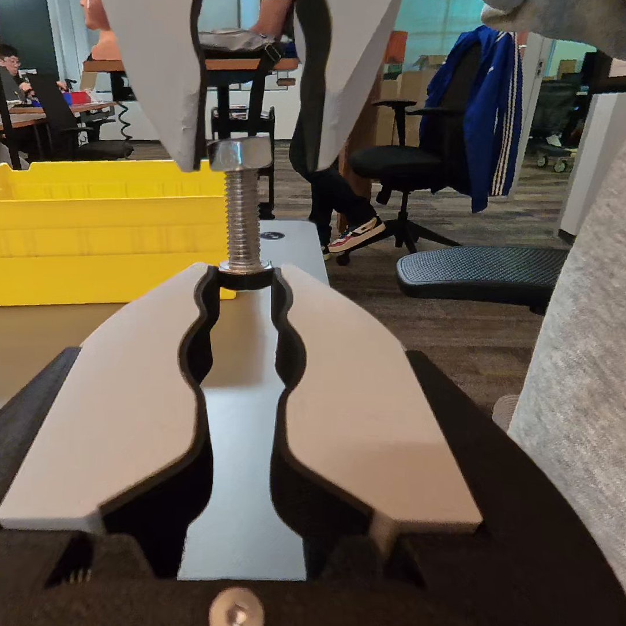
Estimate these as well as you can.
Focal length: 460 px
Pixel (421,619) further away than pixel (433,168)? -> no
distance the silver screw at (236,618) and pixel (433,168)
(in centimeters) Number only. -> 229.8
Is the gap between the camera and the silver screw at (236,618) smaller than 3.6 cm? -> no
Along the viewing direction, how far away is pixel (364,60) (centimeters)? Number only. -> 11.8
